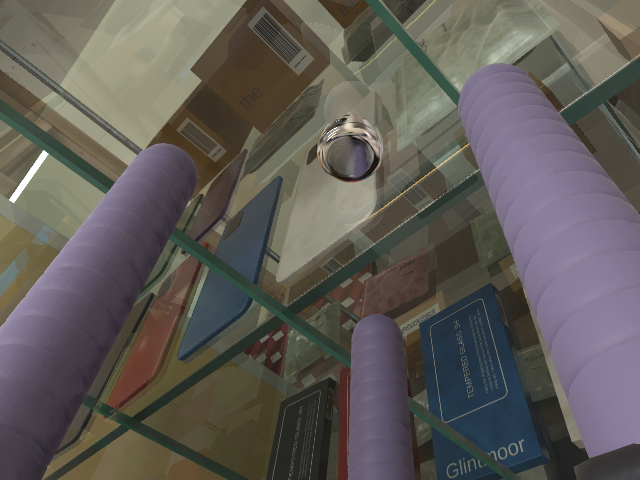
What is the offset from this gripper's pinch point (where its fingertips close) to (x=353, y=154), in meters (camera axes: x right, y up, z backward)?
(0.004, 0.017, -0.018)

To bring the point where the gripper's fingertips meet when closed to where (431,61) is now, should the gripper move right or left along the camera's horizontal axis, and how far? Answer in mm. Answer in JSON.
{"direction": "right", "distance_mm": 30}

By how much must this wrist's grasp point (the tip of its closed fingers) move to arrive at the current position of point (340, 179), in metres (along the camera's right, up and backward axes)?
(0.000, 0.010, -0.024)

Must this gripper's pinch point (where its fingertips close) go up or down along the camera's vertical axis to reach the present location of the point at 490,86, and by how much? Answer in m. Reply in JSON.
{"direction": "up", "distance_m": 0.021}

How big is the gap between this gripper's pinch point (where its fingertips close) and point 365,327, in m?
0.042

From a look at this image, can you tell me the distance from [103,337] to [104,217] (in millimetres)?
27

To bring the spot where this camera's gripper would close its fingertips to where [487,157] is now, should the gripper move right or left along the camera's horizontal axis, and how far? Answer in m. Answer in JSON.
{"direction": "right", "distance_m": 0.023}

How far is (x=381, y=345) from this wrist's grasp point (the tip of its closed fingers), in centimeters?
4.5

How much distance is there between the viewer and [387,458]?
120mm

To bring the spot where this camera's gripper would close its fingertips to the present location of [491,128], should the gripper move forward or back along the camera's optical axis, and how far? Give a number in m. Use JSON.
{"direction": "back", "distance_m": 0.052}

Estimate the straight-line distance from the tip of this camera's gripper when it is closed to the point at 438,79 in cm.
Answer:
5.9

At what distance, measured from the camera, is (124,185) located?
10.9 centimetres

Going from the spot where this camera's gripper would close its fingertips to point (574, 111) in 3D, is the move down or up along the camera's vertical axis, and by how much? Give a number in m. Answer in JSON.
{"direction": "up", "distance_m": 0.036}

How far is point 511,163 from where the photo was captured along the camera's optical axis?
78mm

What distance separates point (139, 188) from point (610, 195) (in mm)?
90

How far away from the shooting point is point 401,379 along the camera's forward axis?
0.142 metres

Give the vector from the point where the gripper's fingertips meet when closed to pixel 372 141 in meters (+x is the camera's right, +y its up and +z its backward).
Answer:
(0.010, 0.021, -0.015)

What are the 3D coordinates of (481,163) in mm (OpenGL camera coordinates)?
(30, 14, -90)

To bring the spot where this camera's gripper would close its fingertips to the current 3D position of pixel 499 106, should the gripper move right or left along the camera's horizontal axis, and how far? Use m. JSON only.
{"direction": "right", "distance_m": 0.027}
